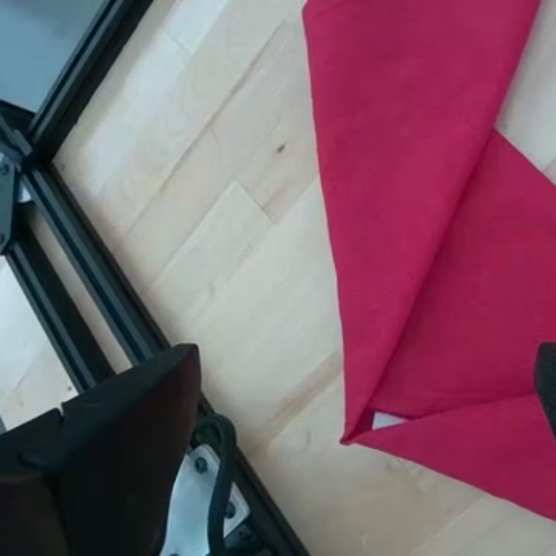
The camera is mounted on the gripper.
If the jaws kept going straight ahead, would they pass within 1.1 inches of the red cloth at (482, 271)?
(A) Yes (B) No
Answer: (B) No
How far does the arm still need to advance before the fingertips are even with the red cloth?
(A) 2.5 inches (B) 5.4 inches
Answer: (B) 5.4 inches
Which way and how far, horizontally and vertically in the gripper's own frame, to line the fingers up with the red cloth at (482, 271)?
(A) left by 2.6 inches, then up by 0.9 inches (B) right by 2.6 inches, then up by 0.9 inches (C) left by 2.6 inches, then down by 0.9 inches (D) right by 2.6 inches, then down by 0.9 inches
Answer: (D) right by 2.6 inches, then down by 0.9 inches
